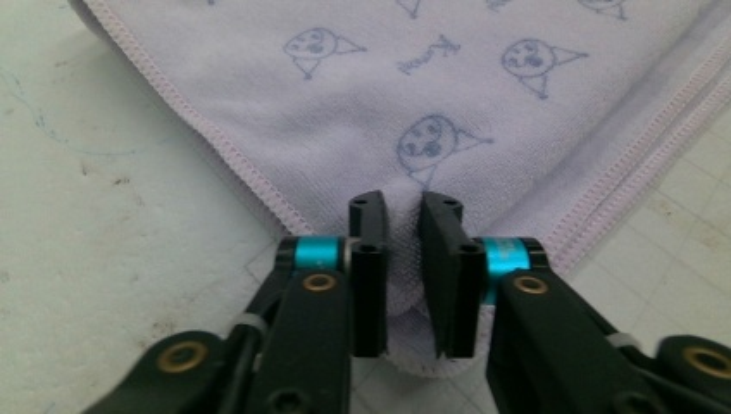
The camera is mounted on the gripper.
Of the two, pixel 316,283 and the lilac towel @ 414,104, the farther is the lilac towel @ 414,104.
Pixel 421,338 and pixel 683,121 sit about 126 millimetres from each other.
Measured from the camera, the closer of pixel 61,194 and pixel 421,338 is pixel 421,338.
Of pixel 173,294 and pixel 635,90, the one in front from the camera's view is pixel 173,294.
